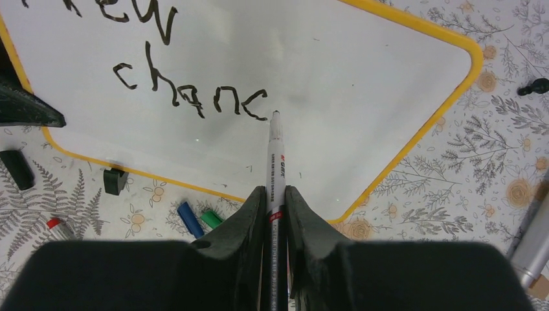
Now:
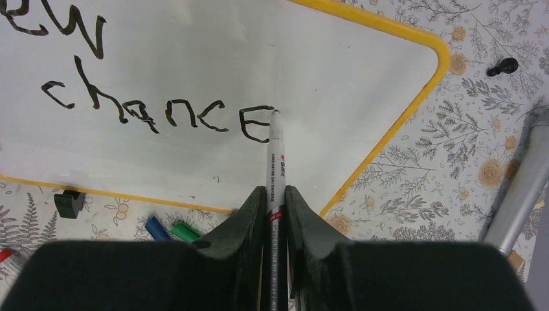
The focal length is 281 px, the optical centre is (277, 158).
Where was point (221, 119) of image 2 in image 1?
[262, 108]
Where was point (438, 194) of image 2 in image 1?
[463, 208]
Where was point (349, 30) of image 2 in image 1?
[388, 29]
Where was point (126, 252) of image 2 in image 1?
on the gripper
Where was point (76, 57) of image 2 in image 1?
[147, 42]
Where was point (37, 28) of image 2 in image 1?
[121, 15]
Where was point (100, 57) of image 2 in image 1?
[167, 43]
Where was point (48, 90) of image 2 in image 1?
[118, 71]
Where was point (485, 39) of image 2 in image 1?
[517, 59]
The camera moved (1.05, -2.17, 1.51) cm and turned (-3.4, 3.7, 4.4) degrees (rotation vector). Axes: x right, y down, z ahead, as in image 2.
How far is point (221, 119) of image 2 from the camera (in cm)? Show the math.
Match in image 1: (262, 108)
Lens distortion: small
Corrected for the turn = (262, 108) rotated by (3.4, -3.7, -4.4) degrees = (239, 92)
Disparity in y = 92 − 119 = -27 px
Pixels from centre = 92 − 158 = -66 px
Depth = (focal length × move down − pixels from centre × move ahead) / disparity = (281 × (-2.17) − (-66) × 1.51) / (-27) = (-609.77 − (-99.66)) / (-27) = -510.11 / (-27) = 18.9 cm
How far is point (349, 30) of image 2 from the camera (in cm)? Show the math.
Match in image 1: (388, 29)
Lens distortion: small
Corrected for the turn = (388, 29) rotated by (3.4, -3.7, -4.4) degrees = (360, 4)
Disparity in y = 4 − 30 = -26 px
Pixels from centre = 4 − 158 = -154 px
Depth = (focal length × move down − pixels from centre × move ahead) / disparity = (281 × (-2.17) − (-154) × 1.51) / (-26) = (-609.77 − (-232.54)) / (-26) = -377.23 / (-26) = 14.5 cm
